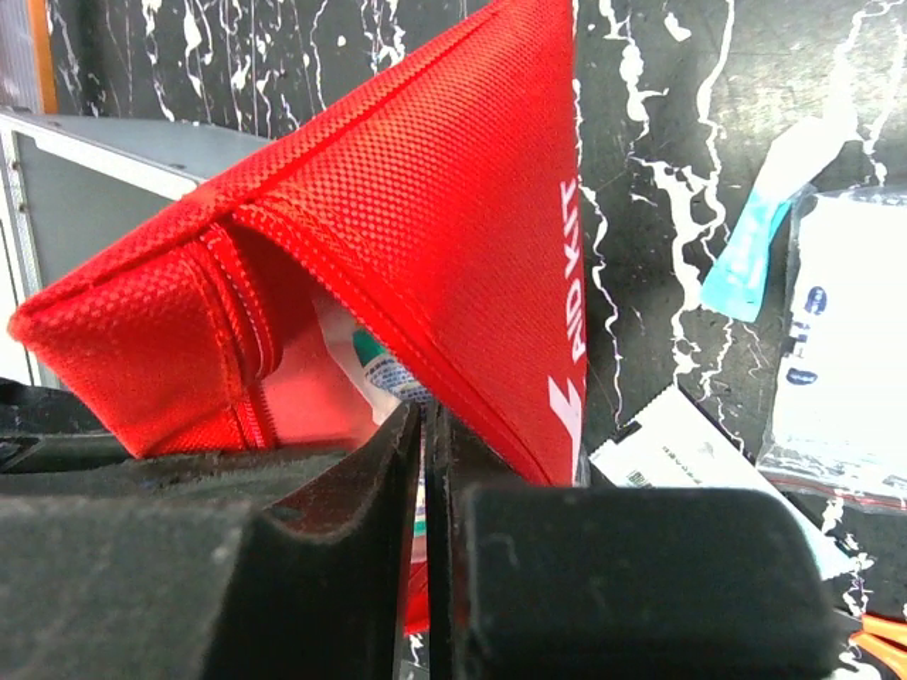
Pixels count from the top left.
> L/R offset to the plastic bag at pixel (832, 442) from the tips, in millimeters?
Estimate: 157 millimeters to the right.
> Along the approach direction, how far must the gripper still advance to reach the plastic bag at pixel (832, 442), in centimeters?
Close to 2.4 centimeters.
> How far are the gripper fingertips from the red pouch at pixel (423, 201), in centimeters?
That's about 6.7 centimeters.
